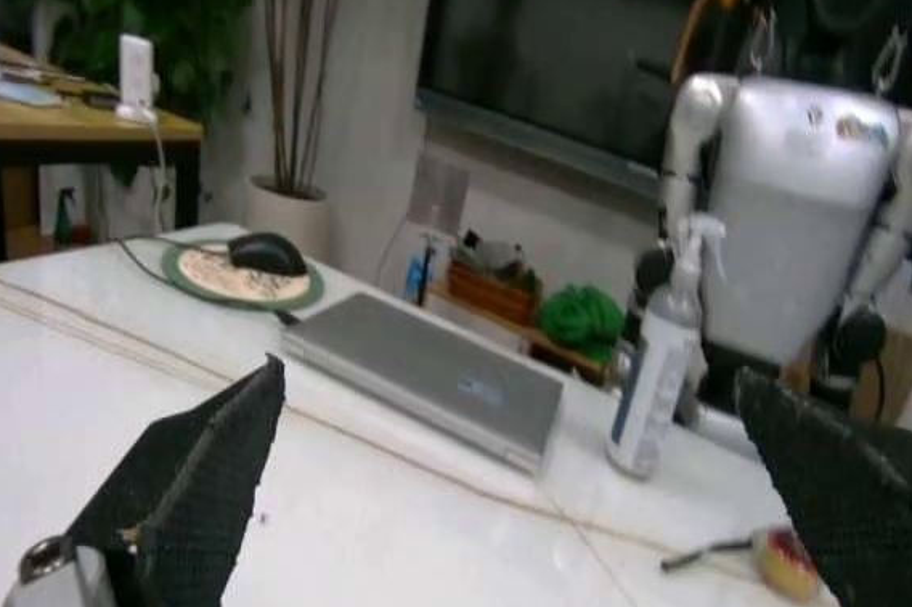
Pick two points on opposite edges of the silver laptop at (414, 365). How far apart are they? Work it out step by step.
Real size ≈ 29.9 cm
Edge pixels: (311, 318), (551, 429)
Apparent size = √((551 - 311)² + (429 - 318)²) = 264 px
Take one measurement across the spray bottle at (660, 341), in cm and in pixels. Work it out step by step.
Real size ≈ 5.5 cm
Edge pixels: (641, 335), (694, 352)
Apparent size = √((694 - 641)² + (352 - 335)²) = 56 px
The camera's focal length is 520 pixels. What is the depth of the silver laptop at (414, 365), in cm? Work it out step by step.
Depth = focal length × real size / apparent size = 520 × 29.9 / 264 = 58.9 cm
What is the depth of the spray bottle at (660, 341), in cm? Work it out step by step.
Depth = focal length × real size / apparent size = 520 × 5.5 / 56 = 51.1 cm
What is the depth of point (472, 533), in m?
0.437
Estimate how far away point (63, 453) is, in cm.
39.0
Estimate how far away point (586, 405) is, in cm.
68.5
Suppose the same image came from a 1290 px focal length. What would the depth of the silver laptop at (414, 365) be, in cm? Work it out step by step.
Depth = focal length × real size / apparent size = 1290 × 29.9 / 264 = 146.1 cm
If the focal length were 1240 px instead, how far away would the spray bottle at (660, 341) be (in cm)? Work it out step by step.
Depth = focal length × real size / apparent size = 1240 × 5.5 / 56 = 121.8 cm
